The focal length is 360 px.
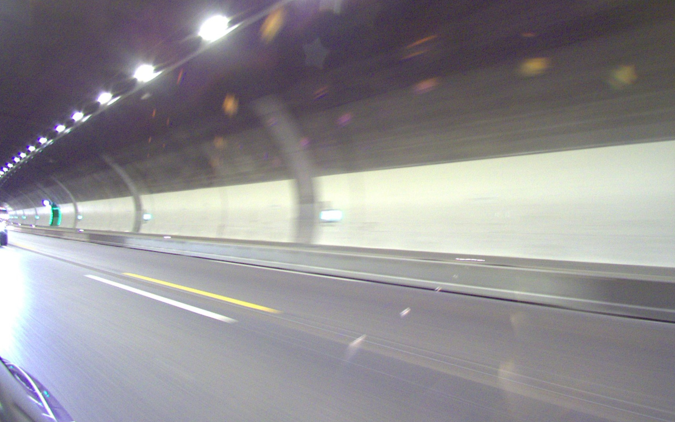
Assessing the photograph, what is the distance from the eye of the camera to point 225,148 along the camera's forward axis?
62.2 feet

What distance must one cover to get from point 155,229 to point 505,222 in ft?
80.4

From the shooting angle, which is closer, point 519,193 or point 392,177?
point 519,193

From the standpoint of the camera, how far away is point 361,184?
1477cm

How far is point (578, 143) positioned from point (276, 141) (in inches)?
450

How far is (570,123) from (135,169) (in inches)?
1072

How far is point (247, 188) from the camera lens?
19610mm

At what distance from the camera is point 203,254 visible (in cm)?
1245

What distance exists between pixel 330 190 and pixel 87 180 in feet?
102

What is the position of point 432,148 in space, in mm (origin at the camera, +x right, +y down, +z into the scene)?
(3187, -2054, 12432)

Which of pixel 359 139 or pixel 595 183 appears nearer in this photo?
pixel 595 183

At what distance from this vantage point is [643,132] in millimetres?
9105

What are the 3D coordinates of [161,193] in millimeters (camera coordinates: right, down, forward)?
(-12896, -1250, 26369)

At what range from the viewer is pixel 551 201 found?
1057 centimetres

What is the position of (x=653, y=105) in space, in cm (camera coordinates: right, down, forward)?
(742, -240, 879)

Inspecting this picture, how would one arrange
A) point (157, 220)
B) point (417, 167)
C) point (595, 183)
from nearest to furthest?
point (595, 183)
point (417, 167)
point (157, 220)

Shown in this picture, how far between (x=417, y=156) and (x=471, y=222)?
2.87 m

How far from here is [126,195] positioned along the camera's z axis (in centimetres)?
3083

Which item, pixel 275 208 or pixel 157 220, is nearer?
pixel 275 208

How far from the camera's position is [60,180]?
3982cm

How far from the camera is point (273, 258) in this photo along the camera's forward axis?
33.2ft

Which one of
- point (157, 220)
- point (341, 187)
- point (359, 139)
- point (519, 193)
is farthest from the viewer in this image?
point (157, 220)

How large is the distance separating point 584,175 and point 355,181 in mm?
7710
